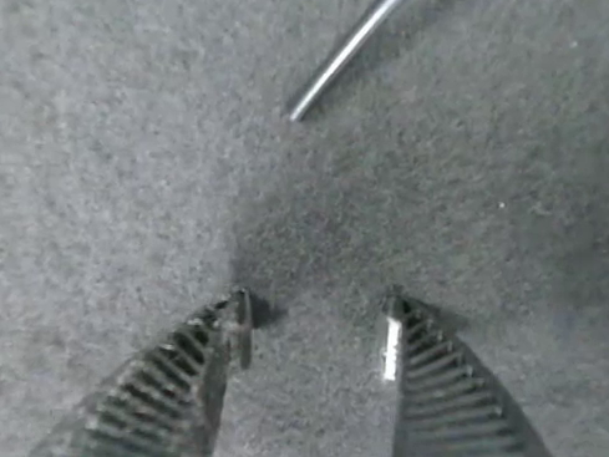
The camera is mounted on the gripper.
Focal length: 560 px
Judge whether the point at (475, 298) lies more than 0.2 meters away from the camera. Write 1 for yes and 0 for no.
0
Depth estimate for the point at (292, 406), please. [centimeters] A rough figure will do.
13 centimeters
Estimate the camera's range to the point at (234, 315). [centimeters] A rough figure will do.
11 centimeters
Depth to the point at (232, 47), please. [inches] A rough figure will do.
4 inches
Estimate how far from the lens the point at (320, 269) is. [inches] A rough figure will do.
5 inches
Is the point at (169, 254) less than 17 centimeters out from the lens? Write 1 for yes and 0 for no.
1
